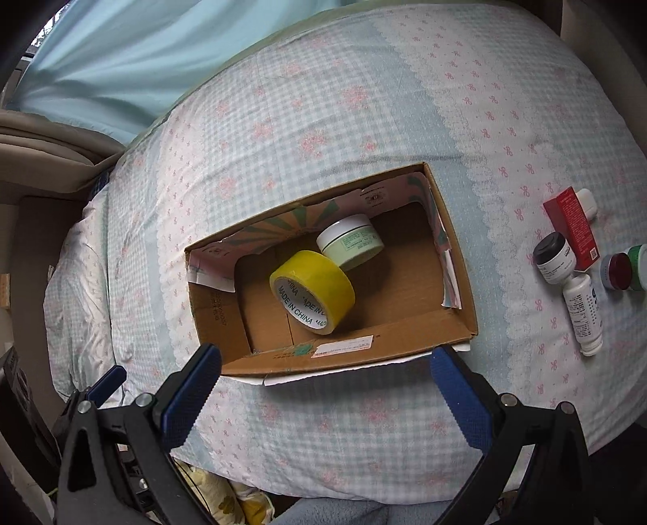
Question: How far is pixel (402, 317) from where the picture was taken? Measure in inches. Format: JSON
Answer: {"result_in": 11.6}

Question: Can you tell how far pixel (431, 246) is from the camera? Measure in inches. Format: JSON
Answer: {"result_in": 11.1}

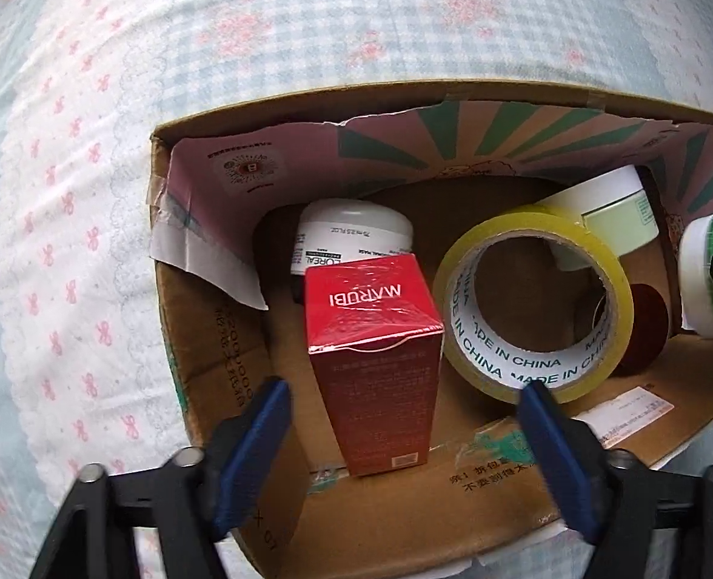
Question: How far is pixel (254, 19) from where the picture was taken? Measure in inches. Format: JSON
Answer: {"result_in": 8.1}

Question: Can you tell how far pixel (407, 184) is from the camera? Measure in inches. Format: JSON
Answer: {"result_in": 7.9}

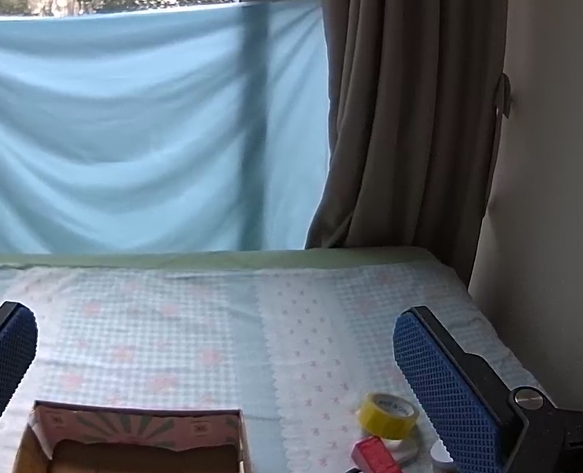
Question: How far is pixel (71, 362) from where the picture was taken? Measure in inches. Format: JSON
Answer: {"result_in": 28.2}

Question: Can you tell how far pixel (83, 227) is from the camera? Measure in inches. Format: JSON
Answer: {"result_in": 47.4}

